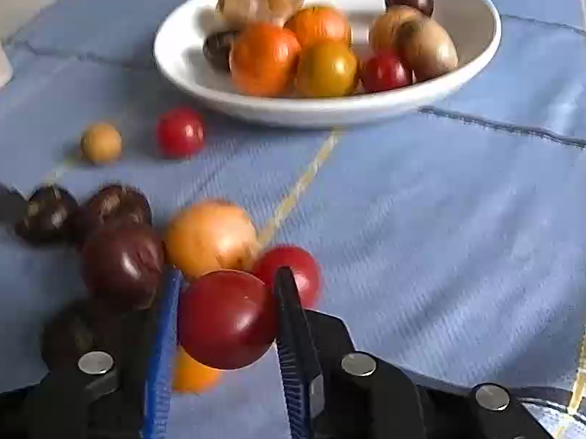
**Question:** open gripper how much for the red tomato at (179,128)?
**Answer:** about 2.8 cm

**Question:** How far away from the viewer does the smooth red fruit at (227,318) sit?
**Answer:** about 10.6 cm

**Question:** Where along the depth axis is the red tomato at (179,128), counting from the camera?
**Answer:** about 25.8 cm

